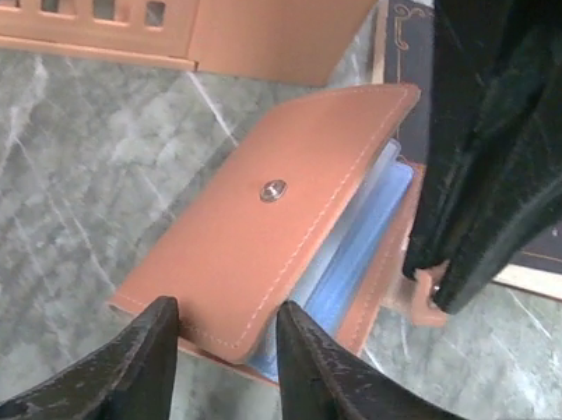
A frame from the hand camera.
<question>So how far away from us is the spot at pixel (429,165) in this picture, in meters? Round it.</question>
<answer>Approximately 0.13 m.</answer>
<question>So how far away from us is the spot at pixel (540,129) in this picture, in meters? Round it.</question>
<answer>Approximately 0.11 m.</answer>
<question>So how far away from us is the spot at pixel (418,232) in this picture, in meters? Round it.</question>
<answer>Approximately 0.14 m.</answer>
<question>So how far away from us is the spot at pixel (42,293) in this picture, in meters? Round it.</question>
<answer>Approximately 0.18 m.</answer>
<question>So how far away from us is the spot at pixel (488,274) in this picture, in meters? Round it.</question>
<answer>Approximately 0.14 m.</answer>
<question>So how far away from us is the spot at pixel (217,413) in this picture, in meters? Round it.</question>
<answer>Approximately 0.18 m.</answer>
